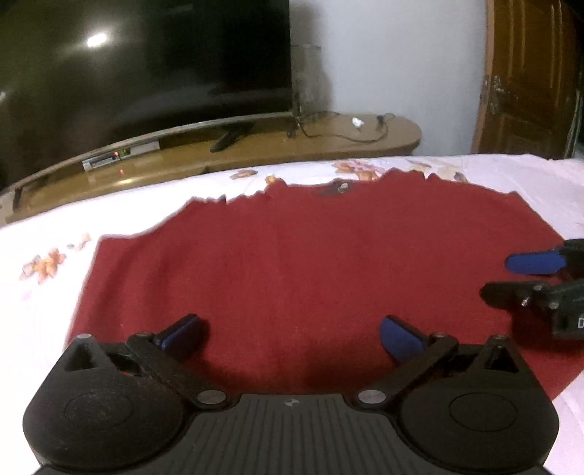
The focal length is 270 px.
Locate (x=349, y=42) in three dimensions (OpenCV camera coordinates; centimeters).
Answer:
(21.1, -77.9, 79.4)

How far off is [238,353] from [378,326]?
0.261ft

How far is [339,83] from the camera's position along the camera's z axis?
0.903m

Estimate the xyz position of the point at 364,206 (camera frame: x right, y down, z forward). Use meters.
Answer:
(0.067, -0.043, 0.248)

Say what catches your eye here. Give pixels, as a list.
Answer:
- bed (44, 291)

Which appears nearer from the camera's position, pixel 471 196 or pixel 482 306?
pixel 482 306

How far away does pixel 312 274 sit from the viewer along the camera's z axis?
18.5 centimetres

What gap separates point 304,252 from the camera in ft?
0.667

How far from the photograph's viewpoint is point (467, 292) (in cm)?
16.3

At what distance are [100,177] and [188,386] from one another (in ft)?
2.536

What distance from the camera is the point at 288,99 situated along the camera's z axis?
0.688m

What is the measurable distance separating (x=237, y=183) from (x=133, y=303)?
0.183 metres

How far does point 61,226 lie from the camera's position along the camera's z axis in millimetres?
254

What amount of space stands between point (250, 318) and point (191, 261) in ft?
0.241

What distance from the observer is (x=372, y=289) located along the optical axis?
6.75 inches

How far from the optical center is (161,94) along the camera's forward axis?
0.590 m

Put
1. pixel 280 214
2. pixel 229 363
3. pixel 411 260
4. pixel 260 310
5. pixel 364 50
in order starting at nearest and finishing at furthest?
pixel 229 363
pixel 260 310
pixel 411 260
pixel 280 214
pixel 364 50

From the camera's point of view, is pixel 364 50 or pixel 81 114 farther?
pixel 364 50
